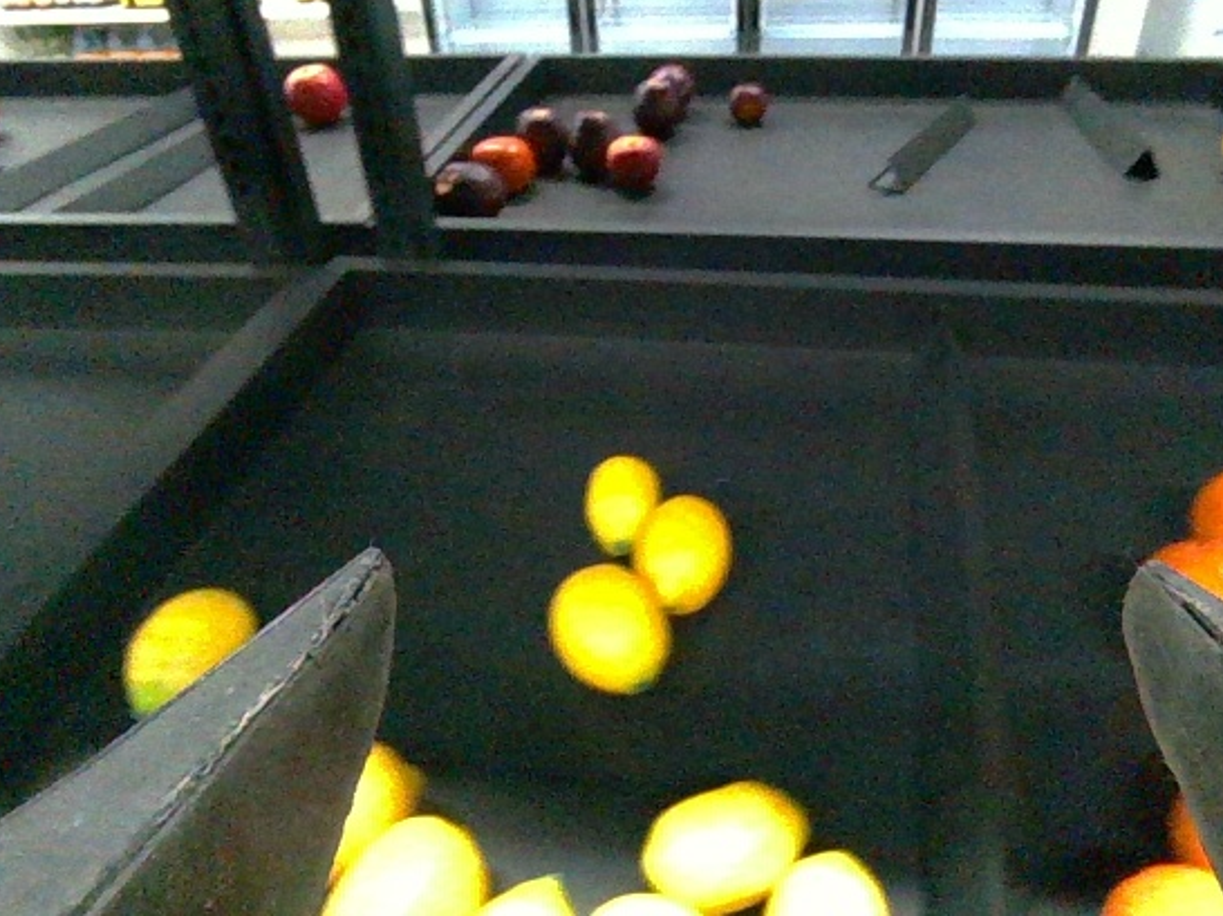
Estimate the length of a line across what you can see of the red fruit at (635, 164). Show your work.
Real span ≈ 7.7 cm
Endpoints: (635, 135), (635, 191)
Span in the image = 191 - 135 = 56 px
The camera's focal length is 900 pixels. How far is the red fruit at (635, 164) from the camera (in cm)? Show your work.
Distance from the camera = focal length * real span / span in the image = 900 * 7.7 / 56 = 123.8 cm
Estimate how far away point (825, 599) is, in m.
0.629
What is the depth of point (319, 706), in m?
0.081
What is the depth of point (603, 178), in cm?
127.6
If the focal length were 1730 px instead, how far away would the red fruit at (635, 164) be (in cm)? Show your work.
Distance from the camera = focal length * real span / span in the image = 1730 * 7.7 / 56 = 237.9 cm
